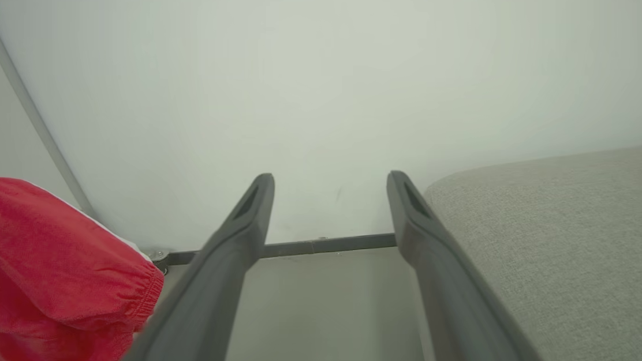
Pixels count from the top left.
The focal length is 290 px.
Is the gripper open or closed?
The gripper is open.
Estimate the camera's range to the point at 44,264. Use inches.
approx. 8.7 in
distance camera the seat at 569,242
Use inches.
approx. 10.5 in
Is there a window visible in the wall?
No, there is not.
Judging from the image, how far is the point at 44,264 from the seat at 569,242, in inches?
approx. 18.0 in
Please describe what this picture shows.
Two grey gripper fingers extend toward a plain pale wall with a dark baseboard, with red fabric on the left and a grey upholstered piece of furniture on the right.
